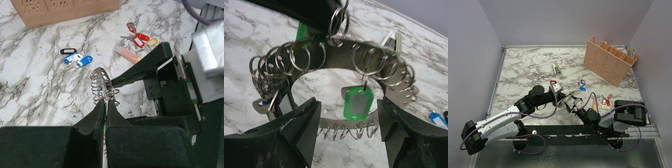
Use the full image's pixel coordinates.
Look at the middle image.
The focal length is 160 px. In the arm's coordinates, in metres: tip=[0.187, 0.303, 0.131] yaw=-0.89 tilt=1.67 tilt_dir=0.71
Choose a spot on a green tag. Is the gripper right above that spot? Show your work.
Green tag: pixel (356, 103)
Going straight down, the gripper lands at: (334, 151)
Error right in the image ≈ 0.003 m
Error up in the image ≈ -0.015 m (measured parallel to the ground, though from here the point appears above the landing spot)
Image right, in the arm's axes = (cos(yaw), sin(yaw)) = (cos(-0.89), sin(-0.89)) = (0.629, -0.777)
Image up, in the arm's axes = (-sin(yaw), cos(yaw)) = (0.777, 0.629)
Move = error right · image right + error up · image up = 0.003 · (0.629, -0.777) + (-0.015) · (0.777, 0.629) = (-0.010, -0.012) m
Goal = tip + move = (0.187, 0.303) + (-0.010, -0.012) = (0.177, 0.291) m
Length of the move = √((-0.010)² + (-0.012)²) = 0.016 m
Lined up (within 0.02 m)? 0.016 < 0.02, so yes
